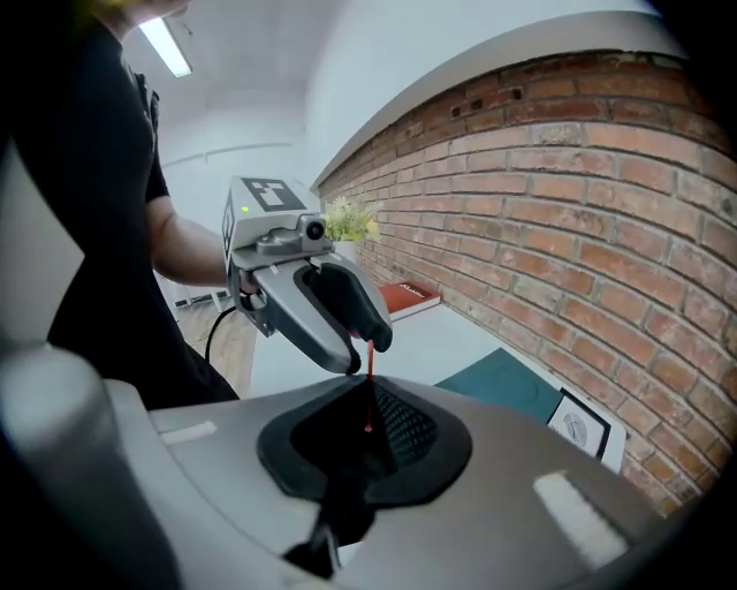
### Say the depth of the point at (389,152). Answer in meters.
Approximately 0.674 m.

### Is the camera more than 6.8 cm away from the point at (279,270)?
Yep.

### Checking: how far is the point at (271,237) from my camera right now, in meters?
0.134 m from the camera.

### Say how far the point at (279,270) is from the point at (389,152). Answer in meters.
Best guess: 0.845 m.

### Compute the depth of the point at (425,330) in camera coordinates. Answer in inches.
Approximately 18.5 in.

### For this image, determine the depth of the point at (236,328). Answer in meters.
1.567 m or so.

